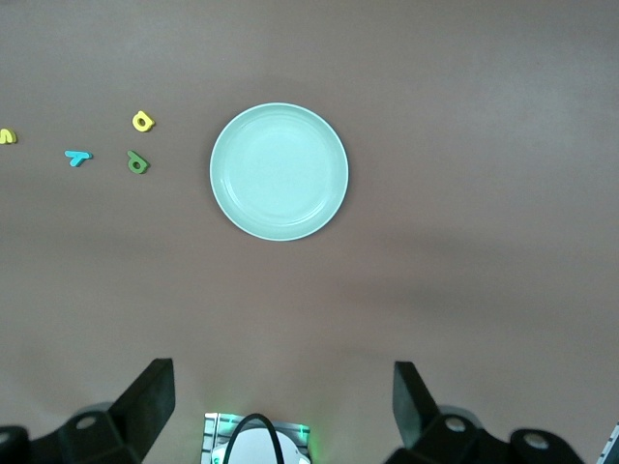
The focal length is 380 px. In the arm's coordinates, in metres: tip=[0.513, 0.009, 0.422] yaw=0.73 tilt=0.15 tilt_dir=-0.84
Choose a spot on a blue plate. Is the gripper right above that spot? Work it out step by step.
Blue plate: pixel (278, 159)
Where the gripper would land: (301, 199)
Offset right in the image ~ -0.035 m
Offset up in the image ~ 0.060 m
Image right, in the arm's axes = (cos(yaw), sin(yaw)) = (cos(0.73), sin(0.73)) = (0.745, 0.667)
Image up, in the arm's axes = (-sin(yaw), cos(yaw)) = (-0.667, 0.745)
Move = offset right * image right + offset up * image up = -0.035 * (0.745, 0.667) + 0.060 * (-0.667, 0.745) = (-0.066, 0.021) m
New position = tip + move = (0.513, 0.009) + (-0.066, 0.021) = (0.447, 0.030) m
Length of the move = sqrt((-0.066)**2 + 0.021**2) = 0.069 m
Lined up (within 0.02 m)? 0.069 >= 0.02, so no
